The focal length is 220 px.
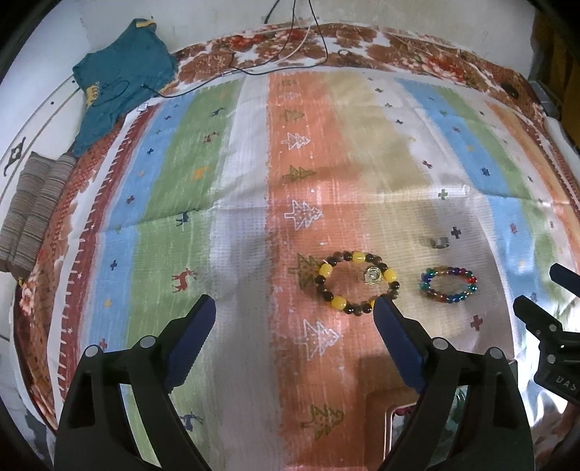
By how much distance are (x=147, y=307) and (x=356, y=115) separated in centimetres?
41.8

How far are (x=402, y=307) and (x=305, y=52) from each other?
0.667 meters

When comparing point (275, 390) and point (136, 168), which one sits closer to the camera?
point (275, 390)

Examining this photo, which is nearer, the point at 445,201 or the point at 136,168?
the point at 445,201

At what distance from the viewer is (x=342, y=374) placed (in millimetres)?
173

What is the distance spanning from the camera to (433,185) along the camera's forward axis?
0.829 feet

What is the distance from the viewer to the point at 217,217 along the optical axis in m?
0.250

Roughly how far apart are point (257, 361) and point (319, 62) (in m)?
0.640

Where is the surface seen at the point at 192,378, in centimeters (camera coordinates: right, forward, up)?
(-9.9, 17.0, -13.6)

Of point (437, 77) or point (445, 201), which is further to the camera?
point (437, 77)

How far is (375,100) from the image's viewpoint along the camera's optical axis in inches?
13.91

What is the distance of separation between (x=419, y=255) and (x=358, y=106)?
28.8 centimetres

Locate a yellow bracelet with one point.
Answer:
(358, 283)

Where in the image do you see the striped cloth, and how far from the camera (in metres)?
(236, 152), 0.303 metres

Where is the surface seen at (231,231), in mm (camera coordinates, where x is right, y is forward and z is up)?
(-70, 241, 8)

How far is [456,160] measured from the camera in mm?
277

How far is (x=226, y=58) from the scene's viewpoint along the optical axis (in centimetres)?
48.9

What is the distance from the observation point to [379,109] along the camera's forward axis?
338 mm

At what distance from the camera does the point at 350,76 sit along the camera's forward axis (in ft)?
1.321
